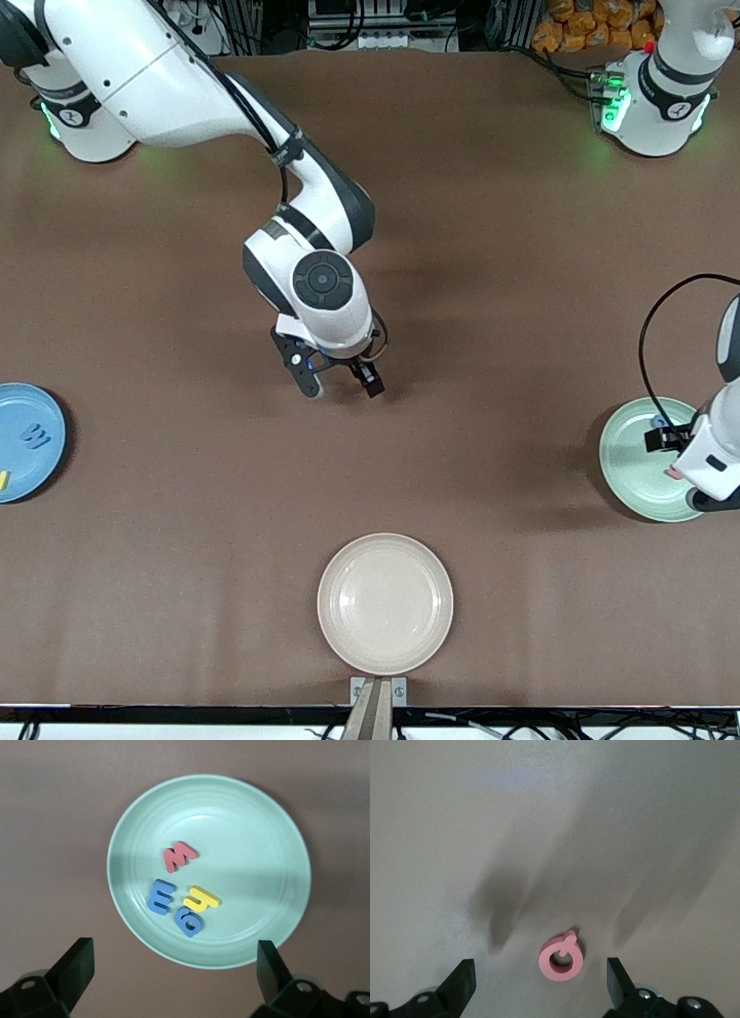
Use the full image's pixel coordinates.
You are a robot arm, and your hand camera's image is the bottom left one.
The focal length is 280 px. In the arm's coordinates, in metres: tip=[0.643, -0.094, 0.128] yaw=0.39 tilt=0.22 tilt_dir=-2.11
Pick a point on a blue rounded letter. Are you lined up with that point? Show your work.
Blue rounded letter: pixel (189, 922)
Going straight down, the gripper lands at: (206, 879)
Offset right in the picture ~ -0.021 m
Offset up in the picture ~ -0.050 m
Picture right, in the arm's axes = (cos(yaw), sin(yaw)) = (cos(0.39), sin(0.39)) = (0.925, 0.380)
Picture up, in the arm's axes = (-sin(yaw), cos(yaw)) = (-0.380, 0.925)
Move = offset right * picture right + offset up * picture up = -0.021 * (0.925, 0.380) + (-0.050) * (-0.380, 0.925) = (0.000, -0.054) m
Goal = tip + move = (0.643, -0.094) + (0.000, -0.054) = (0.643, -0.148) m
Length of the move = sqrt(0.000**2 + (-0.054)**2) = 0.054 m
Lined up (within 0.02 m)? 0.054 >= 0.02, so no
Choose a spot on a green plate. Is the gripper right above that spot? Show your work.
Green plate: pixel (264, 853)
Going straight down, the gripper lands at: (206, 879)
Offset right in the picture ~ 0.058 m
Offset up in the picture ~ 0.031 m
Picture right, in the arm's axes = (cos(yaw), sin(yaw)) = (cos(0.39), sin(0.39)) = (0.925, 0.380)
Picture up, in the arm's axes = (-sin(yaw), cos(yaw)) = (-0.380, 0.925)
Move = offset right * picture right + offset up * picture up = 0.058 * (0.925, 0.380) + 0.031 * (-0.380, 0.925) = (0.042, 0.051) m
Goal = tip + move = (0.643, -0.094) + (0.042, 0.051) = (0.685, -0.043) m
Length of the move = sqrt(0.042**2 + 0.051**2) = 0.066 m
Lined up (within 0.02 m)? 0.066 >= 0.02, so no
